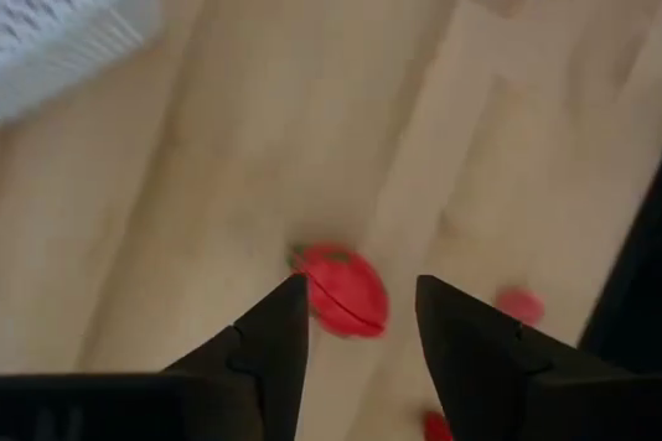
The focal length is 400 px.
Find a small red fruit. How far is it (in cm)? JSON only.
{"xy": [350, 305], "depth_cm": 22.1}
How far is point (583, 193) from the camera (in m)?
0.29
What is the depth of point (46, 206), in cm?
22.4
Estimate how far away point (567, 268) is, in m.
0.30
